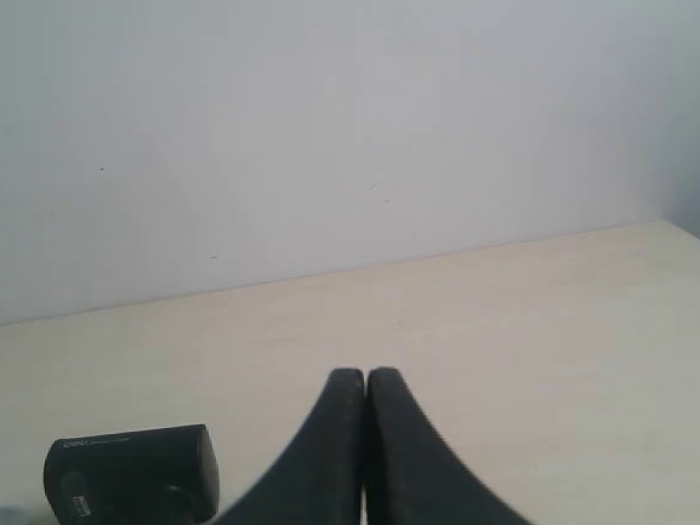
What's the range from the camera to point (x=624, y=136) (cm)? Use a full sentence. The estimated depth of point (x=624, y=136) from the camera is 65.0 centimetres.
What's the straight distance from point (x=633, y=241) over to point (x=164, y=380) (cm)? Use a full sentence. A string stretched from point (x=633, y=241) to point (x=164, y=380) would measure 51.6 centimetres.
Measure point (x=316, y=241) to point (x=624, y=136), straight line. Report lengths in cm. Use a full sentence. Between point (x=316, y=241) and point (x=624, y=136), the distance is 35.9 centimetres.
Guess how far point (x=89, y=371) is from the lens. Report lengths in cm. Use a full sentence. The camera sees point (x=89, y=371) at a depth of 57.4 centimetres.
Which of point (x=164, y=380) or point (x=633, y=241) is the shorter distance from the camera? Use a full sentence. In the comparison between point (x=164, y=380) and point (x=633, y=241), the closer to the camera is point (x=164, y=380).
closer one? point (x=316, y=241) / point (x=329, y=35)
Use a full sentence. In the comparison between point (x=316, y=241) and point (x=329, y=35), the closer to the camera is point (x=329, y=35).
